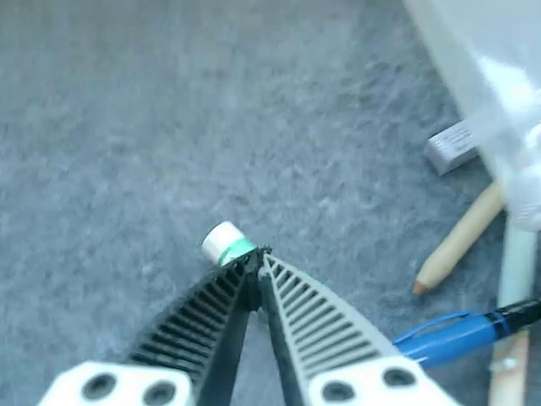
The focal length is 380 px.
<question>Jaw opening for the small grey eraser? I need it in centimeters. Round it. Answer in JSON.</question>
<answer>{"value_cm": 3}</answer>
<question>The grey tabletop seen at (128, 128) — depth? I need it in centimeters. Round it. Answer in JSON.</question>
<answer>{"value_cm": 23}</answer>
